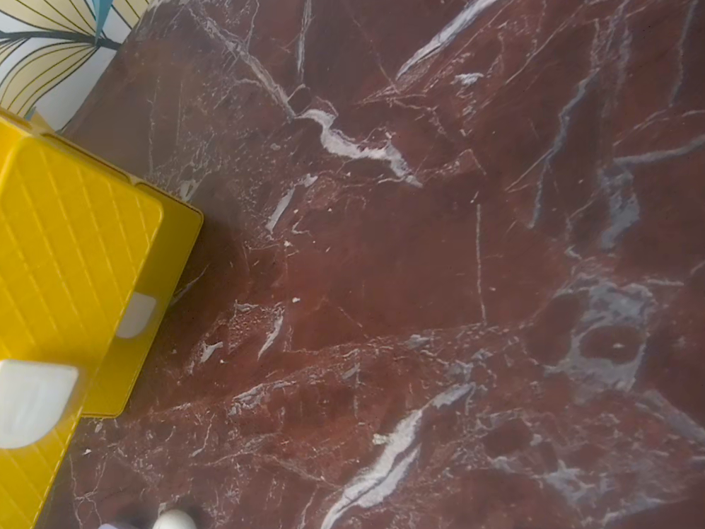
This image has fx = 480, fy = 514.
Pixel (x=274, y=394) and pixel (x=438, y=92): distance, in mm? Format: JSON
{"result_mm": 199}
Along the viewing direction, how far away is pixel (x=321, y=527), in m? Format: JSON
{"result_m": 0.276}
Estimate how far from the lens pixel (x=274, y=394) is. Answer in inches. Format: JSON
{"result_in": 12.4}
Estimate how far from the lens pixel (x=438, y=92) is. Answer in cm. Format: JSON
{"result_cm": 31.7}
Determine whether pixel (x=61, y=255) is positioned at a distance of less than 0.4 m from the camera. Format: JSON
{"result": true}
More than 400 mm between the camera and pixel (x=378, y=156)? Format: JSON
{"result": false}
